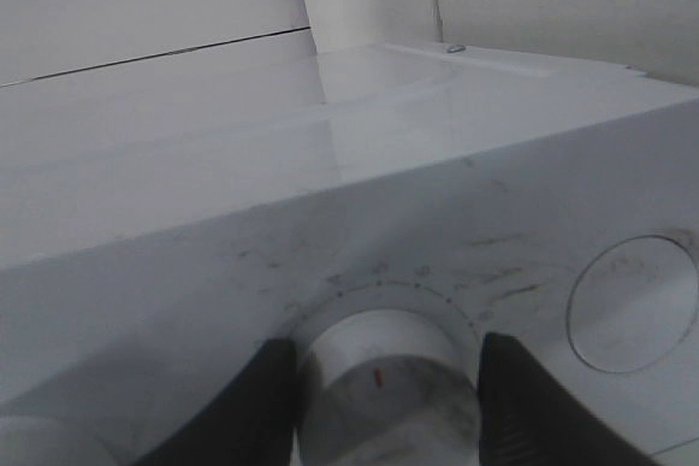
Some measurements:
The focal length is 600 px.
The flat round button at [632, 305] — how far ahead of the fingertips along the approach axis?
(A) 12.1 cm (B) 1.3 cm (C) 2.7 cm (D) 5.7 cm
(C)

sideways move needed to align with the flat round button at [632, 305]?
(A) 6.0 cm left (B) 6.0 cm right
(B)

